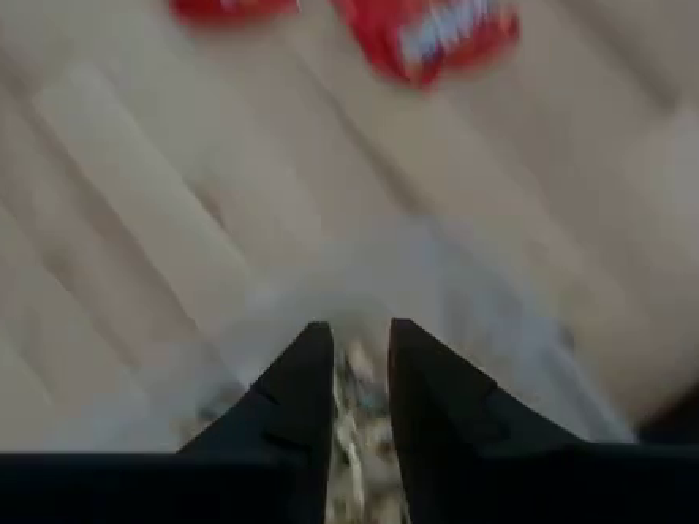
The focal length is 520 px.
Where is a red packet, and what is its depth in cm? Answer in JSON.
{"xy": [427, 18], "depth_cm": 26.1}
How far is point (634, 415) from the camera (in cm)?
27.0
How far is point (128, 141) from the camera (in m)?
0.29
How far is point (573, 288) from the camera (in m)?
0.27
